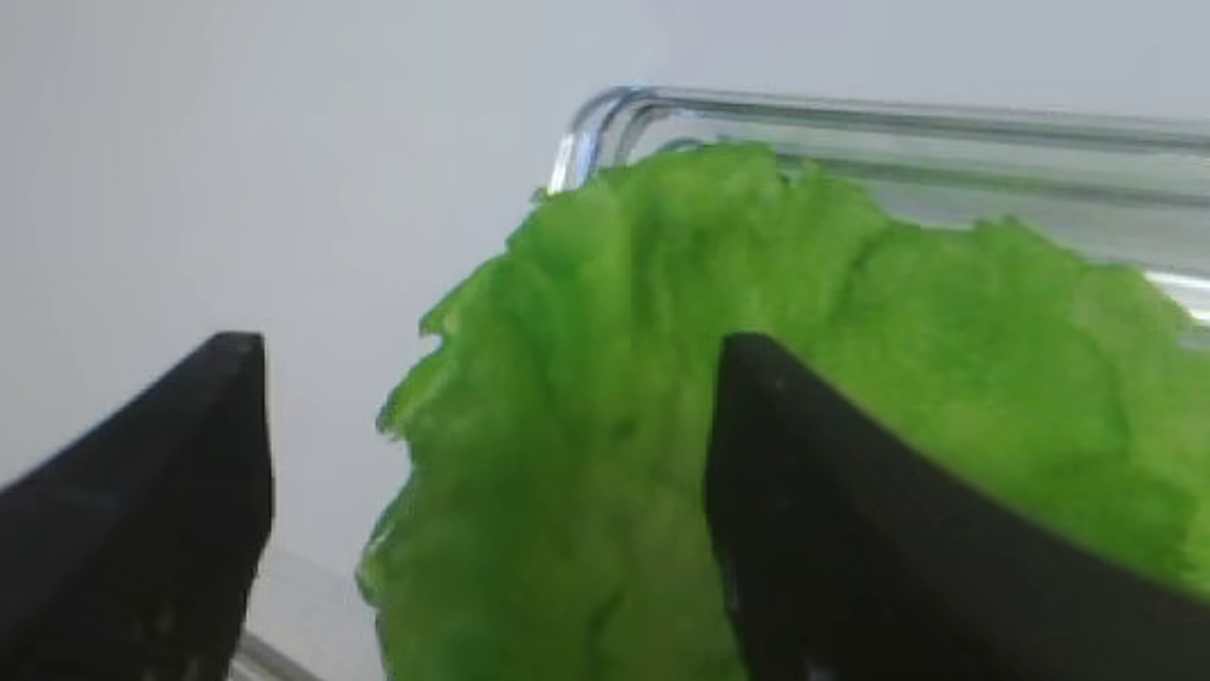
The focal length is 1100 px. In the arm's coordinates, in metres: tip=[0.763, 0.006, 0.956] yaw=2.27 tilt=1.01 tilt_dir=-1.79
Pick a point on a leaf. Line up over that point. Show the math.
Leaf: pixel (641, 383)
Going straight down, the gripper lands at: (930, 493)
Error right in the image ≈ -0.009 m
Error up in the image ≈ 0.010 m
Image right, in the arm's axes = (cos(yaw), sin(yaw)) = (cos(2.27), sin(2.27)) = (-0.644, 0.765)
Image up, in the arm's axes = (-sin(yaw), cos(yaw)) = (-0.765, -0.644)
Move = error right · image right + error up · image up = -0.009 · (-0.644, 0.765) + 0.010 · (-0.765, -0.644) = (-0.002, -0.013) m
Target = tip + move = (0.763, 0.006) + (-0.002, -0.013) = (0.761, -0.007) m
Length of the move = √((-0.002)² + (-0.013)²) = 0.013 m
Lined up before moving (within 0.02 m)? 0.013 < 0.02, so yes
